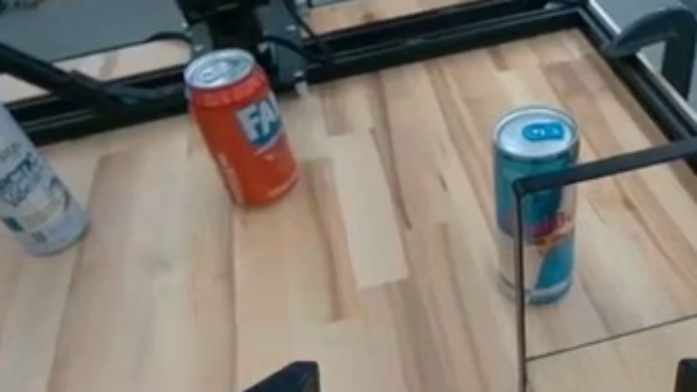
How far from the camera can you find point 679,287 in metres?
0.447

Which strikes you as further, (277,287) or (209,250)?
(209,250)

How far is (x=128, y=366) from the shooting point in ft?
1.644

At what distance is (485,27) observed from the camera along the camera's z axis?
746mm

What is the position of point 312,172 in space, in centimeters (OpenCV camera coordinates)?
(-3.1, -2.1, 63.5)

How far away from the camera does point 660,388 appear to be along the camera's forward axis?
346 millimetres

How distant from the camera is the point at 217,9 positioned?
70.5cm

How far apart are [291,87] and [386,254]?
27.6cm

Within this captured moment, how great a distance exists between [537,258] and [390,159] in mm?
224

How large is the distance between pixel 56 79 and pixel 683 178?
599 millimetres

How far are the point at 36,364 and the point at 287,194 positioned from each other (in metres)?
0.237

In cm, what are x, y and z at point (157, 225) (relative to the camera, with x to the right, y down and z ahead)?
(-16.5, 2.8, 61.8)

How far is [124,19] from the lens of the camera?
9.678 feet

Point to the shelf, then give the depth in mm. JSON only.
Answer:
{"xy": [693, 205], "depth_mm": 505}

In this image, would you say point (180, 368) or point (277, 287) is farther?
point (277, 287)

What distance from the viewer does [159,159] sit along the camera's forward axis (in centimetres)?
69.7

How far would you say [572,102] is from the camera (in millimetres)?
640

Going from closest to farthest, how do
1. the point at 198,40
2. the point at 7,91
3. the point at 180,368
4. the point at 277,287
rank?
the point at 180,368
the point at 277,287
the point at 198,40
the point at 7,91
